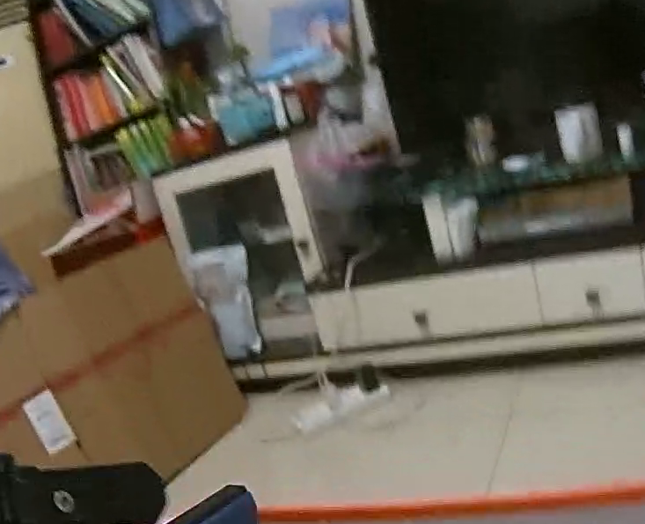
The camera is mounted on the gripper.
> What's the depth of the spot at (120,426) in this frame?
1.494 m
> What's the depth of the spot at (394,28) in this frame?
1.743 m
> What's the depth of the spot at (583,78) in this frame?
1.534 m
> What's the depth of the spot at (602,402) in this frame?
1.243 m
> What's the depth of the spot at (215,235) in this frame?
1.944 m
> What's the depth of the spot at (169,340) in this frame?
1.636 m
